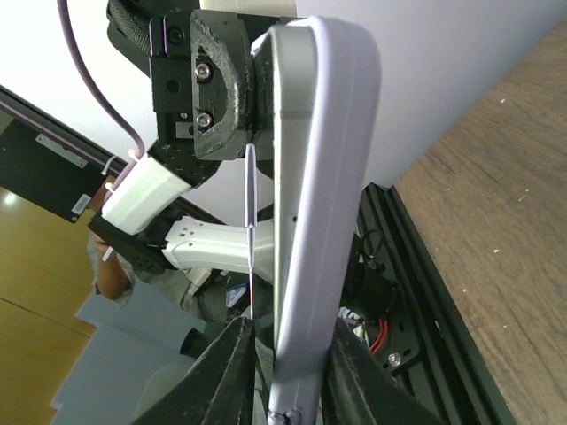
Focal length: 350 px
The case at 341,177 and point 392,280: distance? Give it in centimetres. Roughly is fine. 44 centimetres
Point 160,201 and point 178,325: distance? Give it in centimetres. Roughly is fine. 338 centimetres
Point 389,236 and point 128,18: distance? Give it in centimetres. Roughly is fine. 46 centimetres
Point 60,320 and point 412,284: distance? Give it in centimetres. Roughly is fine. 347 centimetres
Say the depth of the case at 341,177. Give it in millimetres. 65 millimetres
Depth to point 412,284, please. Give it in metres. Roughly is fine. 0.45 metres
